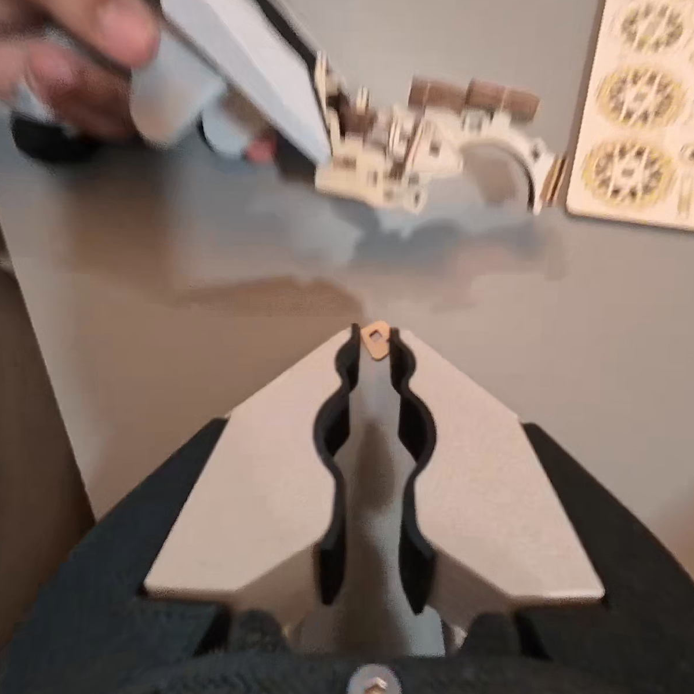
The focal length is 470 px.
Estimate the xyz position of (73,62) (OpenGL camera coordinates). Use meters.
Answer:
(-0.099, 0.104, -0.186)

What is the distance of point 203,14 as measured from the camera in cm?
14.7

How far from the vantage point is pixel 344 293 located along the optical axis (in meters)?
0.189

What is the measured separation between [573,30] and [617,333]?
0.469 feet

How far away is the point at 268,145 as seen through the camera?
211 millimetres

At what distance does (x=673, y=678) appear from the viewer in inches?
1.97

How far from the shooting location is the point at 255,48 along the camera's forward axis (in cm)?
15.1

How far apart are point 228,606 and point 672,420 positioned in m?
0.151

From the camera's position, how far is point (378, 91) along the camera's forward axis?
0.220 metres

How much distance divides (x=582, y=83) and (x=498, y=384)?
5.43 inches

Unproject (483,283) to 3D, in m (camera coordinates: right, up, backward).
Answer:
(0.054, 0.024, -0.177)

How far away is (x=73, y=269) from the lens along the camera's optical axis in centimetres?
22.2

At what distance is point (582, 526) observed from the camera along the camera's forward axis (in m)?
0.069

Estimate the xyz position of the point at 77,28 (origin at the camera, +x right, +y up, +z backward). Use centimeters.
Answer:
(-8.6, 10.3, -16.5)

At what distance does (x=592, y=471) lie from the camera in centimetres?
14.7
